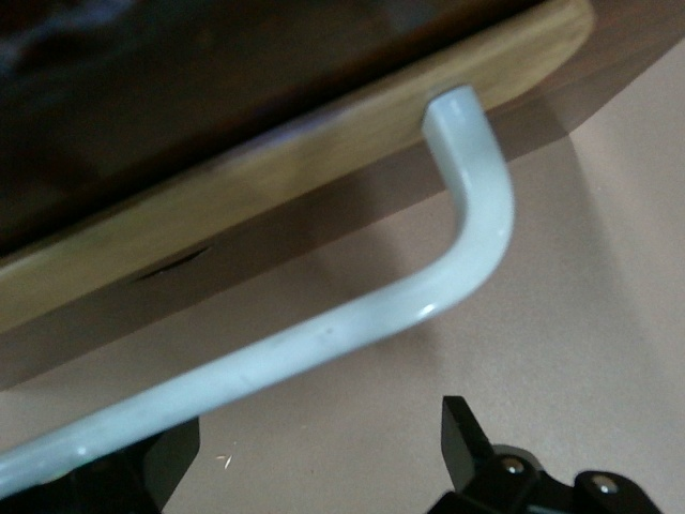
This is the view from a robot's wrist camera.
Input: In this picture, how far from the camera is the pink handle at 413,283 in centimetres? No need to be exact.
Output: I can't find the pink handle in this picture.
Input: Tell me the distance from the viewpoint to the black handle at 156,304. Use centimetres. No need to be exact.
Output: I don't see the black handle anywhere in the frame.
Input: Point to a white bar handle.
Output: 321,343
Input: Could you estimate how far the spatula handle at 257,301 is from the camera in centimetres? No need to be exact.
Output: I can't see the spatula handle here.
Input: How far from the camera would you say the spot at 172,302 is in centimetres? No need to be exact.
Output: 20 centimetres.
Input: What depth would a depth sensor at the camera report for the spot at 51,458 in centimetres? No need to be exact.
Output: 9 centimetres.
